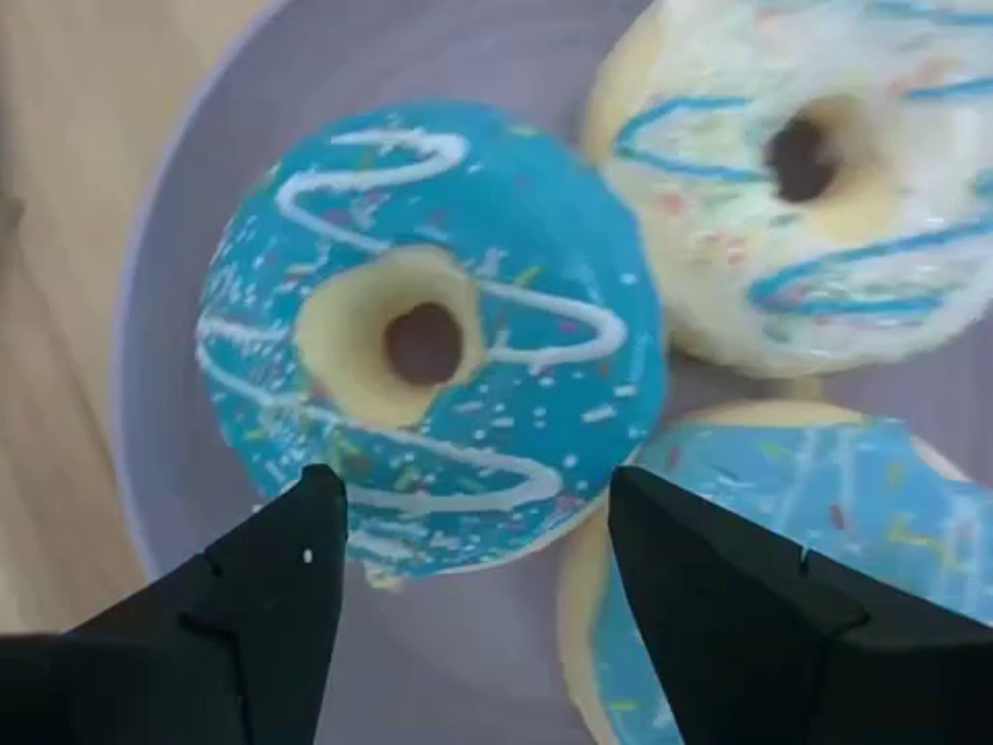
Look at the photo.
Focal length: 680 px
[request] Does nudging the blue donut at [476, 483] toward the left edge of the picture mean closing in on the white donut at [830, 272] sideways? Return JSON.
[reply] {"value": "no"}
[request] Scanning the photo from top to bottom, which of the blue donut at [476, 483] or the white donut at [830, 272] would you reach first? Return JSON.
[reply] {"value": "the white donut"}
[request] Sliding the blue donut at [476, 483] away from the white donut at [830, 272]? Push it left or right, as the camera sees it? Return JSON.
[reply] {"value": "left"}
